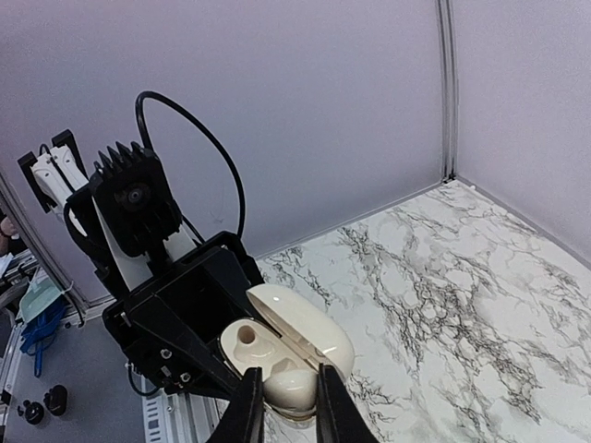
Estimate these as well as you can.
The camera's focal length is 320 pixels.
Input: Which sits in front relative to the camera, point (520, 332) or point (179, 187)?
Output: point (520, 332)
Input: What's the camera depth reading for point (90, 355)? A rough figure will do. Say it as you would aloud.
Output: fifty-two centimetres
Input: What depth does the camera see point (402, 99) at? A rough figure will do. Say it as you would aloud.
Output: sixty-eight centimetres
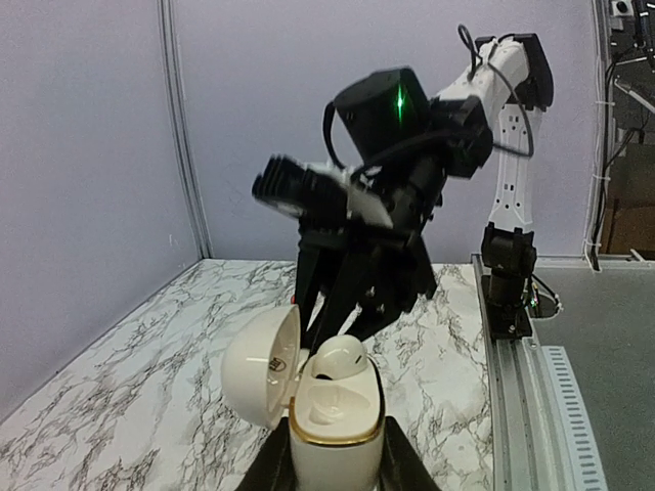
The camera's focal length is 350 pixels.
Input: Which sits in front relative to the camera, point (463, 146) or point (218, 465)?
Output: point (463, 146)
Input: What's the camera depth reading for point (446, 374)? A rough figure will do. Say it as you would aloud.
Output: forty-two centimetres
Input: What depth does the camera see point (155, 178) at? A rough figure will do. Say it as you would aloud.
Output: seventy-eight centimetres
